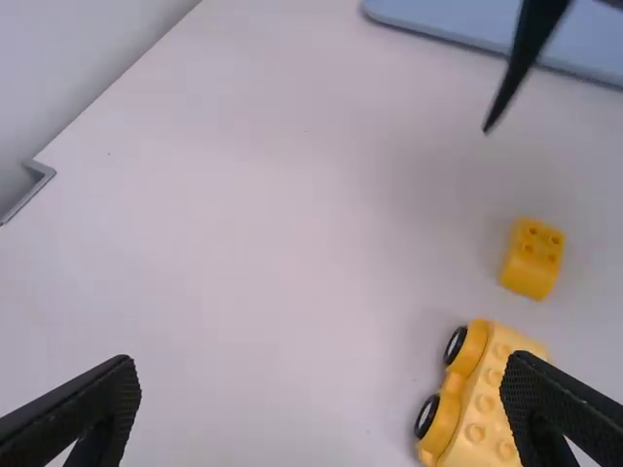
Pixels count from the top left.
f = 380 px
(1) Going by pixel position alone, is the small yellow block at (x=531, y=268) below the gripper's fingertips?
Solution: no
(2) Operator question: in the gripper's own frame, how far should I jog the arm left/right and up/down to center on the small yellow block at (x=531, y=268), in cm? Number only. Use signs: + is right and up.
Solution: [14.5, -6.1]
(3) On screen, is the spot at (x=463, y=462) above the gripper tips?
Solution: no
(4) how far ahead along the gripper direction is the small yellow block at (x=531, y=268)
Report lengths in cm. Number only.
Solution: 15.5
